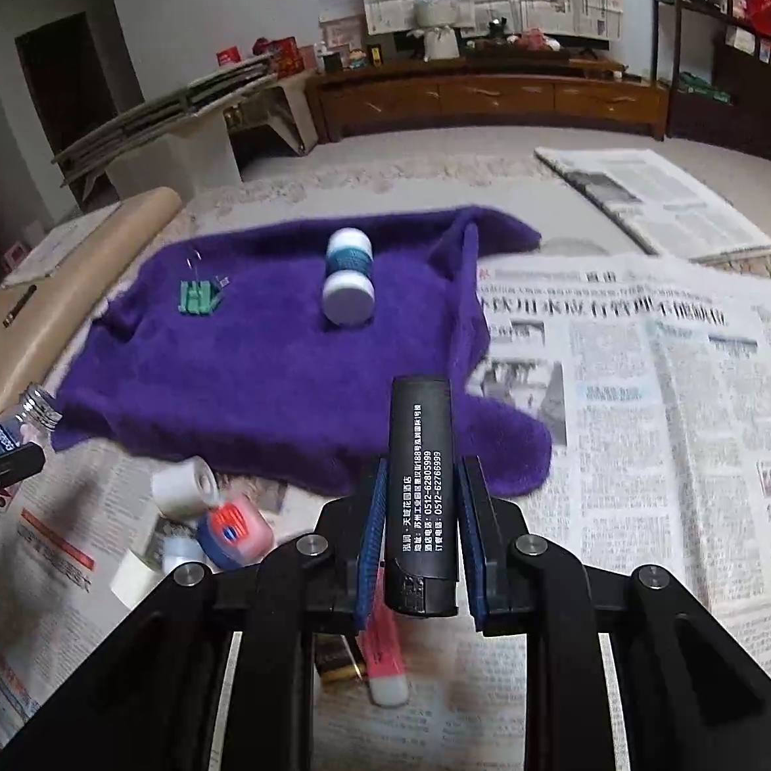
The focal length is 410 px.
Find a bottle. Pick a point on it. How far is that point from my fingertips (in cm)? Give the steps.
Where the fingertips would meet: at (424, 477), depth: about 12.9 cm
Bottle: at (349, 285), depth: about 25.7 cm
Forward = object depth - fingertip depth = 25.7 - 12.9 = 12.8 cm
Right of the fingertips: about -4.7 cm
Down from the fingertips: about -8.9 cm
Total distance = sqrt(forward^2 + right^2 + down^2) = sqrt(12.8^2 + (-4.7)^2 + (-8.9)^2) = 16.3 cm
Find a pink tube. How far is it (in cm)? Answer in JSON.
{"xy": [385, 660], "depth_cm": 13.8}
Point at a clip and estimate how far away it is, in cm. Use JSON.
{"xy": [196, 296], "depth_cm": 31.9}
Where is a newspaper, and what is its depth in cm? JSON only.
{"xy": [709, 377], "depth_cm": 21.6}
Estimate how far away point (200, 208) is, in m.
0.52
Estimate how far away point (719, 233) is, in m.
0.32
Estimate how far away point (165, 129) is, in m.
1.01
